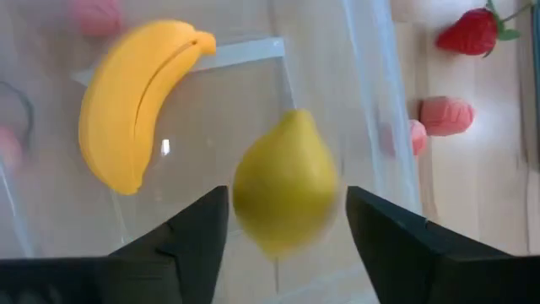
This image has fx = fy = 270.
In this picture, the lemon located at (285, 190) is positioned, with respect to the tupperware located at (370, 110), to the left.
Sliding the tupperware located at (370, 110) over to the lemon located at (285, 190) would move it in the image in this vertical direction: down.
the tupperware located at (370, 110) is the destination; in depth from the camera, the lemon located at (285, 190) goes farther
